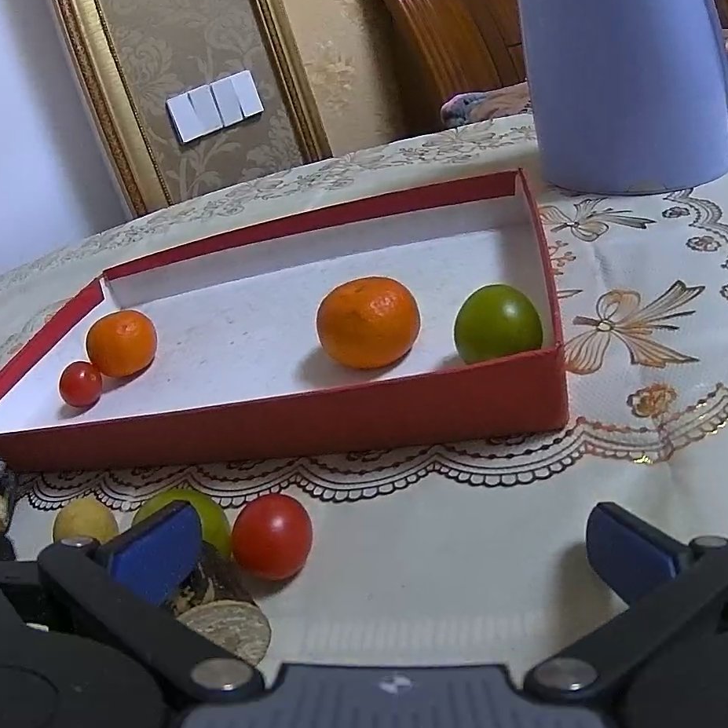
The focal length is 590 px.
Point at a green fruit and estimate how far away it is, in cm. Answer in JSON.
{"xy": [499, 321], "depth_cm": 21.3}
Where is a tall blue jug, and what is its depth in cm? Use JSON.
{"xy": [634, 76], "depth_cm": 31.9}
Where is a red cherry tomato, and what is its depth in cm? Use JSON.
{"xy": [272, 533], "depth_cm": 16.8}
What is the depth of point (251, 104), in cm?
102.3
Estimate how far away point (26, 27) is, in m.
0.80
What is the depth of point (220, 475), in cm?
22.8
